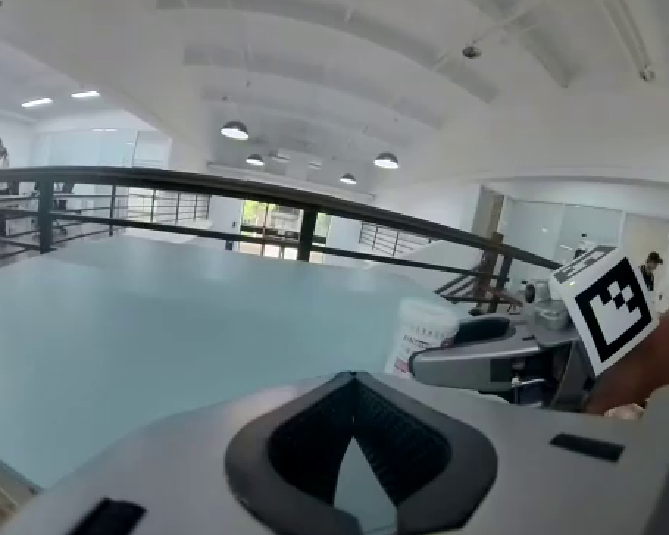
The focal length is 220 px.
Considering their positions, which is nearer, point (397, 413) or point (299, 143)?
point (397, 413)

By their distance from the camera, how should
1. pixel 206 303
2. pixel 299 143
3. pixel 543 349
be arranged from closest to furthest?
pixel 543 349 < pixel 206 303 < pixel 299 143

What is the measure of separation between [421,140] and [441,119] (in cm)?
98.8

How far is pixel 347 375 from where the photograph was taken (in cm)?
10.6

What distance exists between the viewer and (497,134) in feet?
10.249

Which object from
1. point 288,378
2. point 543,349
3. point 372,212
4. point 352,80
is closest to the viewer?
point 543,349

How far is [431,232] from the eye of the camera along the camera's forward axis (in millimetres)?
1117

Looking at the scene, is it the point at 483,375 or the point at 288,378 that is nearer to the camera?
the point at 483,375

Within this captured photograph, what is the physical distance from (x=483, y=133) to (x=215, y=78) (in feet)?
18.492

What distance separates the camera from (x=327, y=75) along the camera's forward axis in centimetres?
341.5

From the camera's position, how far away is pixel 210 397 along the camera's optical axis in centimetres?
19.7

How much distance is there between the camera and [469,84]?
2.755 m

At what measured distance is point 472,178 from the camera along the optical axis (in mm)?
3855

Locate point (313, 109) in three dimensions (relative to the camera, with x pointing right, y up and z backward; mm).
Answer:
(-516, 3626, -4440)

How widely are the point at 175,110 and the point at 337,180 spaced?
4.761 m

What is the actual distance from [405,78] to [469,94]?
1241 mm

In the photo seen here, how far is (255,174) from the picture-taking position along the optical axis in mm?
6731

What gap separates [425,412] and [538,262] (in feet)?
7.192

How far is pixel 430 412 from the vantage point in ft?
0.232

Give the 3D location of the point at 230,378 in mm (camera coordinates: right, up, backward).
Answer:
(-121, -128, -232)

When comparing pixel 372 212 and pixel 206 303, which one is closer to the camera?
pixel 206 303

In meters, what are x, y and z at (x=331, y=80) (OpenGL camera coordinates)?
(-0.108, 3.622, -3.512)

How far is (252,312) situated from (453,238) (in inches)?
45.65
